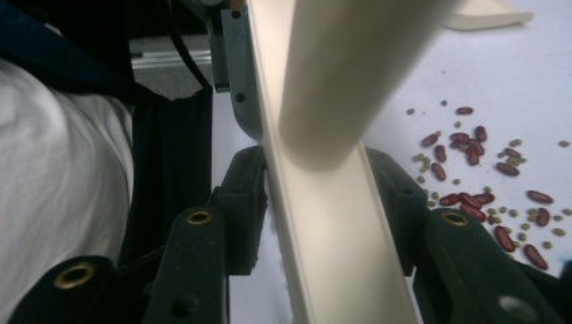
> Could you check which is nearer to the camera, pixel (352,285) or pixel (217,149)?
Pixel (352,285)
> Determine whether pixel (315,108) is positioned at a distance of less than 10cm from the camera. Write 1 for yes and 0 for no.
1
> Give me the difference in range between pixel (557,249) and pixel (339,181), the first being farther. In cm, please. No need to be exact.
About 11cm
> Pixel (549,269) closer than 11cm to the lens? Write 1 for yes and 0 for no.
0
> Pixel (217,149) is how far from pixel (352,285), in cm? No need to be exact.
About 18cm
> Say the depth of pixel (93,213). In cm, please. No need to be exact.
About 21cm
